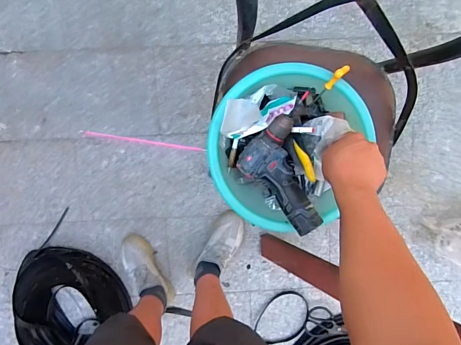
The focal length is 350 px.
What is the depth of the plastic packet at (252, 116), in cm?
66.0
